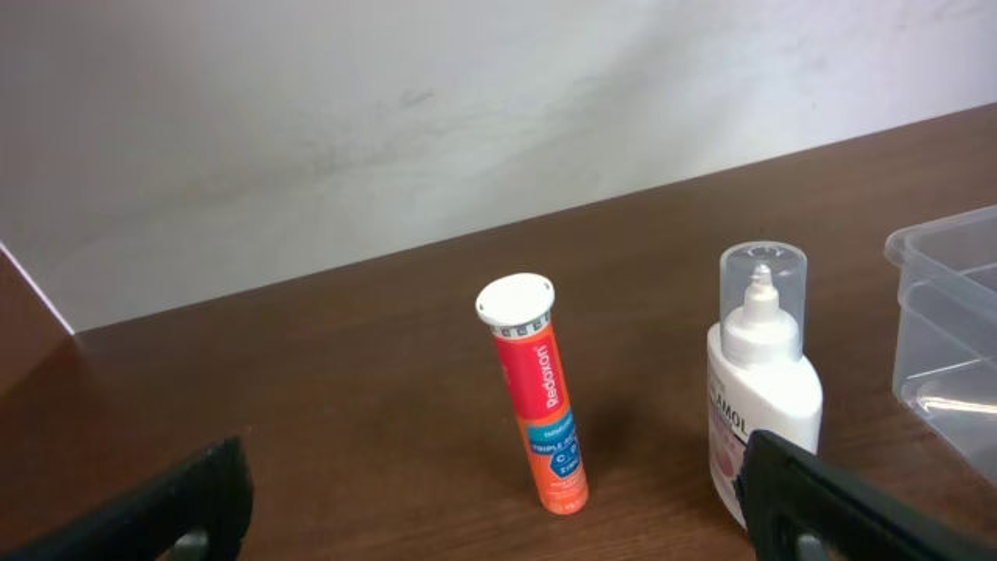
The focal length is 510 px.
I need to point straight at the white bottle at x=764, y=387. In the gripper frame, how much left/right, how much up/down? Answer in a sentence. Go 10.5 cm to the right and 5.3 cm down.
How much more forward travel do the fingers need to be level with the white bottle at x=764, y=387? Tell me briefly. 9.0 cm from the fingertips.
